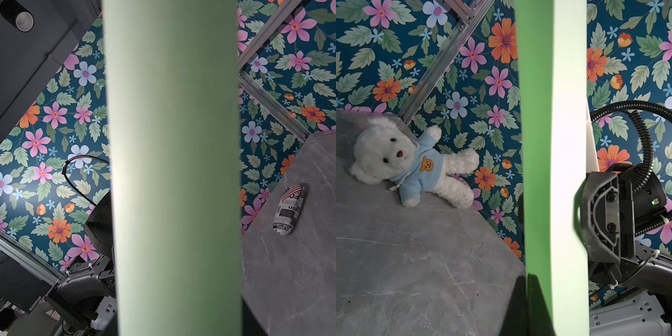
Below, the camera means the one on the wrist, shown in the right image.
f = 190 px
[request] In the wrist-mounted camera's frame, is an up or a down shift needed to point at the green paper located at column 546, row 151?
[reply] Up.
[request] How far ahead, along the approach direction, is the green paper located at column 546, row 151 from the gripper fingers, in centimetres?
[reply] 1.1 cm.
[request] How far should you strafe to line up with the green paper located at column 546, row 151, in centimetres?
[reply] Right: 0.6 cm.
